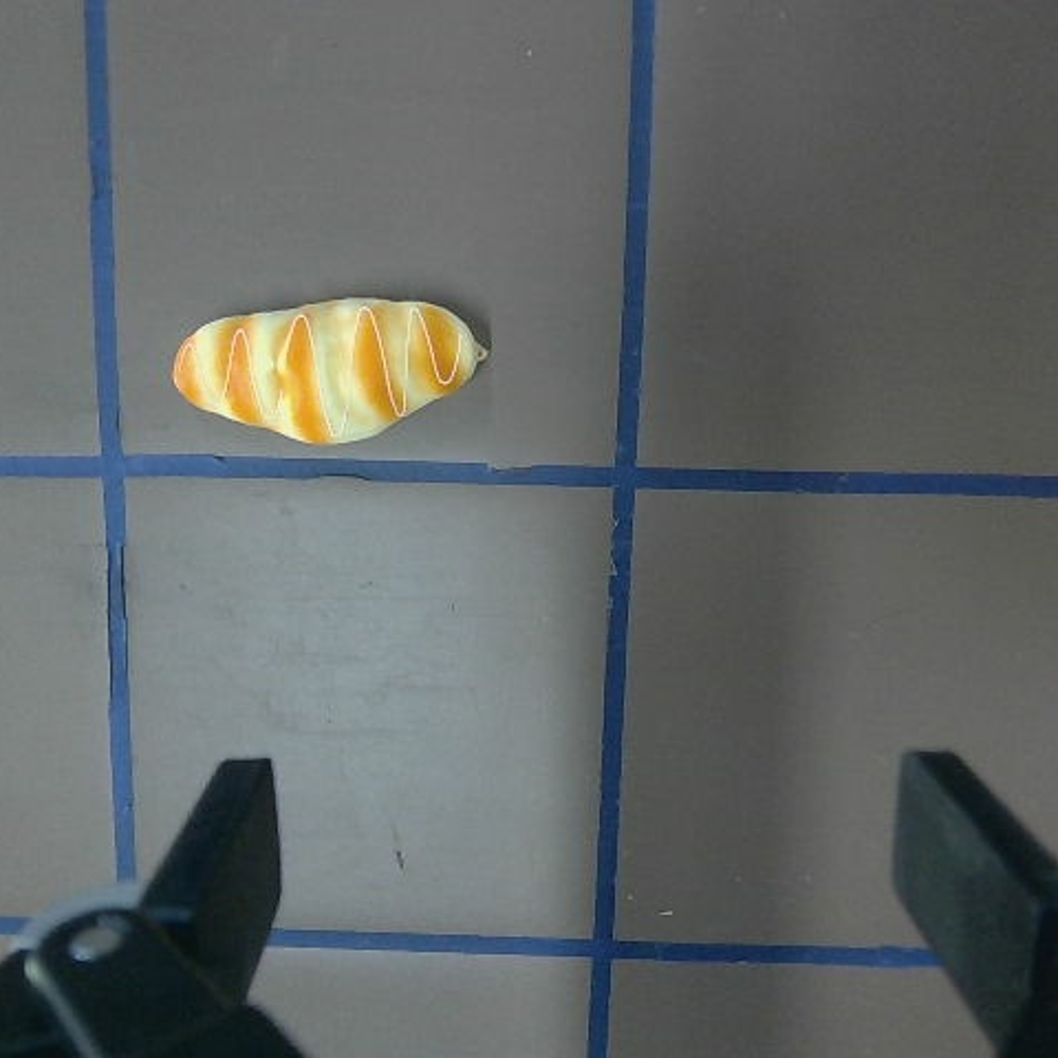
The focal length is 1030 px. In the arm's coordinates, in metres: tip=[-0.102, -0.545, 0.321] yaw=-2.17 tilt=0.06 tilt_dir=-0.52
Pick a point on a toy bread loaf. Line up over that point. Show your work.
Toy bread loaf: pixel (327, 373)
Where the gripper would land: (558, 504)
Offset right in the image ~ -0.098 m
Offset up in the image ~ 0.062 m
Image right, in the arm's axes = (cos(yaw), sin(yaw)) = (cos(-2.17), sin(-2.17)) = (-0.564, -0.826)
Image up, in the arm's axes = (-sin(yaw), cos(yaw)) = (0.826, -0.564)
Move = offset right * image right + offset up * image up = -0.098 * (-0.564, -0.826) + 0.062 * (0.826, -0.564) = (0.106, 0.046) m
Goal = tip + move = (-0.102, -0.545) + (0.106, 0.046) = (0.004, -0.499) m
Length of the move = sqrt(0.106**2 + 0.046**2) = 0.116 m
Lined up to begin with (within 0.02 m)? 0.116 >= 0.02, so no
